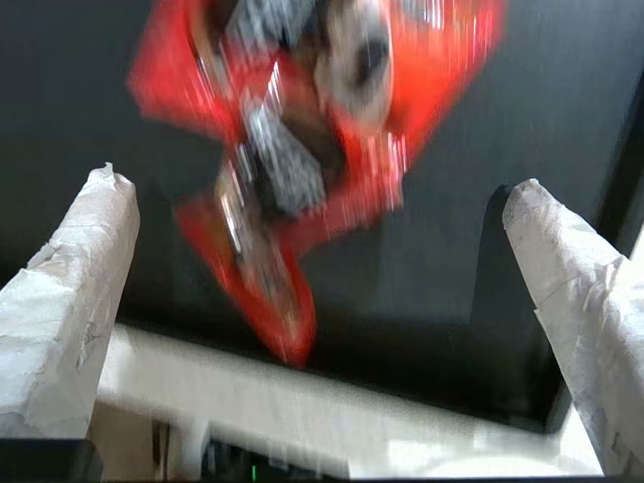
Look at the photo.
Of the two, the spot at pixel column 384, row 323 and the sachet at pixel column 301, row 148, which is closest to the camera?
the sachet at pixel column 301, row 148
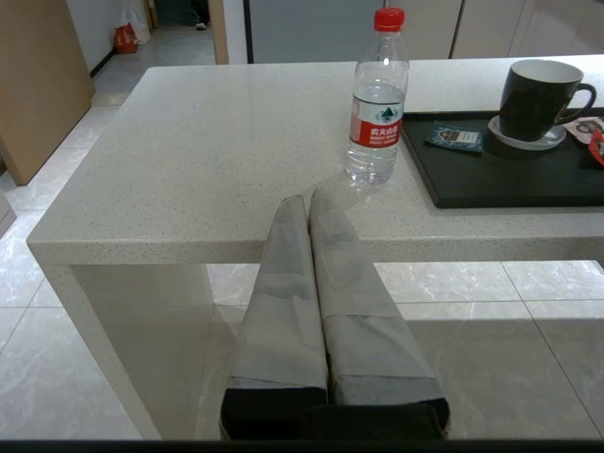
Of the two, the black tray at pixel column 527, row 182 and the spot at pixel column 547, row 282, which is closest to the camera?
the black tray at pixel column 527, row 182
